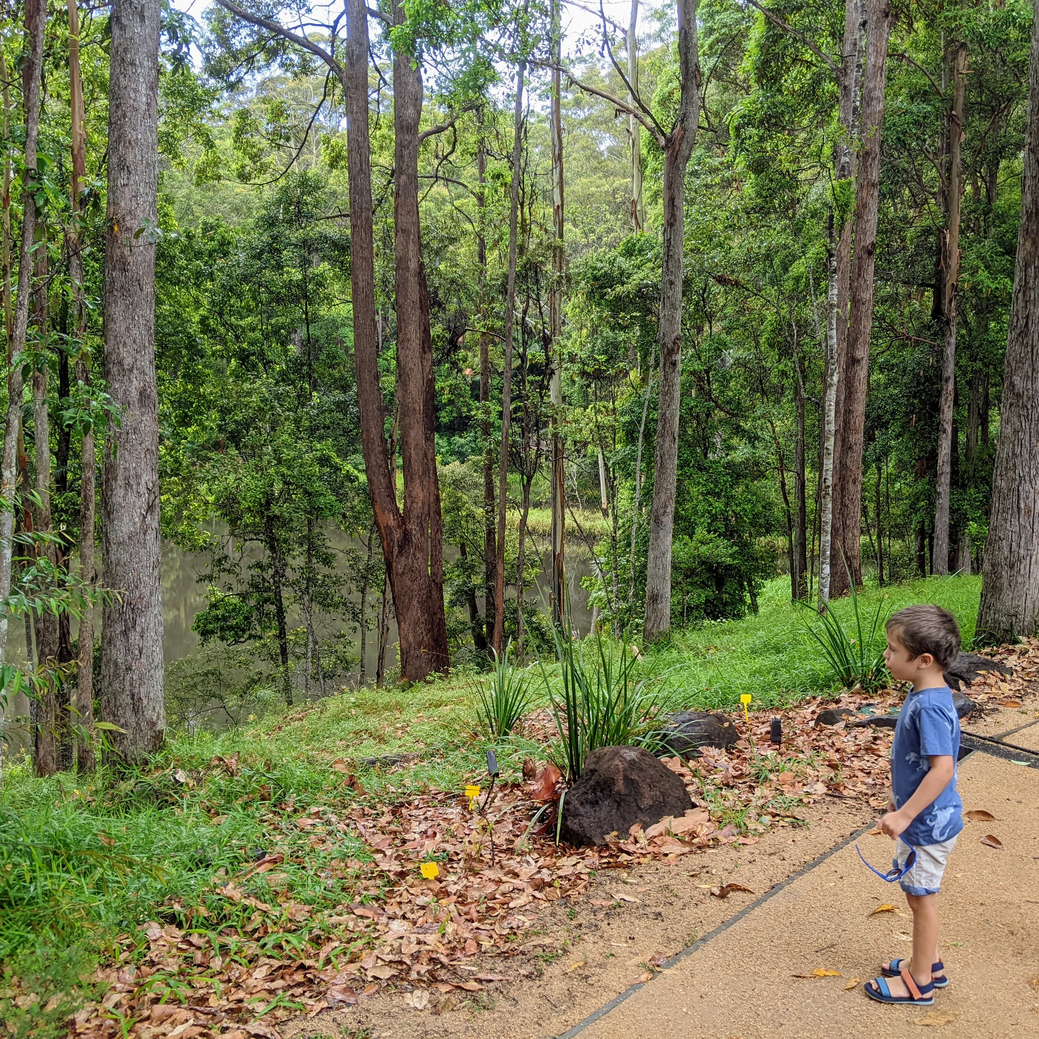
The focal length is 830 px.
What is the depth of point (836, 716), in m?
5.531
